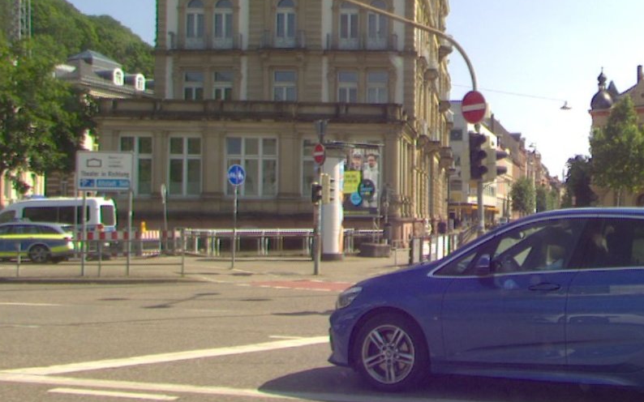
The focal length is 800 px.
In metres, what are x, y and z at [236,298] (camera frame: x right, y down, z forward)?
(-1.64, 1.87, 16.64)

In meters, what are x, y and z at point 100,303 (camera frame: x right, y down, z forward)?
(-3.93, 1.81, 15.76)

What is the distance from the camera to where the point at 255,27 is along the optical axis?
4788 centimetres

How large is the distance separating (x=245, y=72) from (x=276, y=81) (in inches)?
75.1

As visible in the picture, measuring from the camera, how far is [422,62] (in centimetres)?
4750

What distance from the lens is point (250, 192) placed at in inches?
1633

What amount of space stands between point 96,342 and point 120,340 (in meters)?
0.26

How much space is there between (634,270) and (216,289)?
14.2 meters

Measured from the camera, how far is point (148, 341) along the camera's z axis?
402 inches

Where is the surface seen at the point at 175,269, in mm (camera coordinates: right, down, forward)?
(-4024, 1884, 24072)

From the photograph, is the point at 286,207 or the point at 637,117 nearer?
the point at 286,207

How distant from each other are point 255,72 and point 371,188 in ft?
55.1

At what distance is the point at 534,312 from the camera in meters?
6.01

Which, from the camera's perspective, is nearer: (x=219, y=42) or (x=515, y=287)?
(x=515, y=287)

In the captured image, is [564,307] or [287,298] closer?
[564,307]

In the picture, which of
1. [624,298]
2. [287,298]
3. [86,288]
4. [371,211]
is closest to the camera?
[624,298]

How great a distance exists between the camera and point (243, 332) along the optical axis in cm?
1087

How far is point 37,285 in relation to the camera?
2056cm

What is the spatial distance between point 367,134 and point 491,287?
115 ft

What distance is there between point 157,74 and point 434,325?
4453 cm

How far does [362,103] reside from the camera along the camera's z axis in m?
40.9

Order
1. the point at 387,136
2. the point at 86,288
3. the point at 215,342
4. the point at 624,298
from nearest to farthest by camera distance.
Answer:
the point at 624,298, the point at 215,342, the point at 86,288, the point at 387,136

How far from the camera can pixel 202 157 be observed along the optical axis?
41890mm
